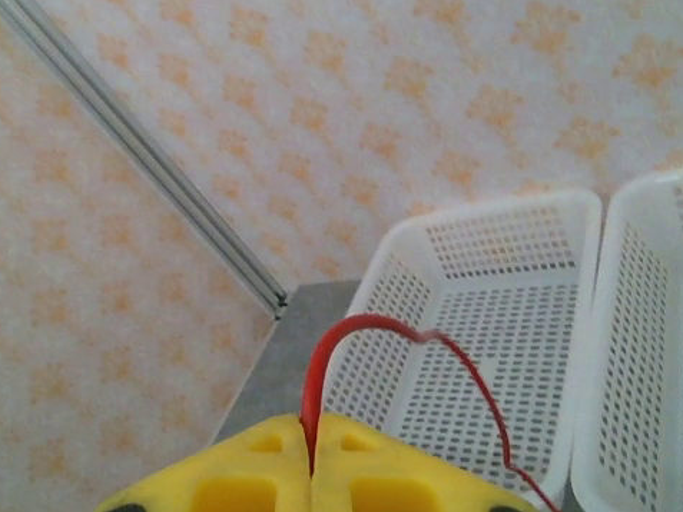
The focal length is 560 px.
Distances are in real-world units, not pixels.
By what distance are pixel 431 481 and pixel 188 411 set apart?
84.9cm

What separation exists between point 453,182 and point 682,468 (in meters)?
0.358

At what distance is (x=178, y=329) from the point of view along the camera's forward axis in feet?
2.810

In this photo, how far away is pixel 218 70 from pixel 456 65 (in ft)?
0.965

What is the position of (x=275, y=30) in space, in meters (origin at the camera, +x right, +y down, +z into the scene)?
(-0.072, -0.247, 0.601)

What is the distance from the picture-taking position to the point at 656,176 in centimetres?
54.9

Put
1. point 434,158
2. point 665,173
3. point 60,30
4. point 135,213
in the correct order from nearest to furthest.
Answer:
point 665,173 → point 434,158 → point 60,30 → point 135,213

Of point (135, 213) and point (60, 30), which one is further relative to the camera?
point (135, 213)

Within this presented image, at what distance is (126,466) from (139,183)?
40.5 cm

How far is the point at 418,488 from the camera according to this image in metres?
0.072

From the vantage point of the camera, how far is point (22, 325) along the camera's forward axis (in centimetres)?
68.1

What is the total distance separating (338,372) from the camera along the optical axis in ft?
2.005

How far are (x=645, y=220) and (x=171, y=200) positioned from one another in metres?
0.644

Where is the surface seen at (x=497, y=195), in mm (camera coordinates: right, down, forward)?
(180, -71, 655)

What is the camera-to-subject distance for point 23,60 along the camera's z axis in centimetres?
70.8

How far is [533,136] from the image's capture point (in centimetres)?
58.0

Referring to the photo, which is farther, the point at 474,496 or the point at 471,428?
the point at 471,428

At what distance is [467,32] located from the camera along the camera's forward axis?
1.717 feet

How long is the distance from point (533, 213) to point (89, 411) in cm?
61.5

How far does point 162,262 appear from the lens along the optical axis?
0.845 meters

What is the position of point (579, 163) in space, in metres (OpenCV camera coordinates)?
(0.245, -0.096, 0.584)

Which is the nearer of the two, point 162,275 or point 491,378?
point 491,378

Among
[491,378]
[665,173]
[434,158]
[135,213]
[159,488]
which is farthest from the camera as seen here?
[135,213]
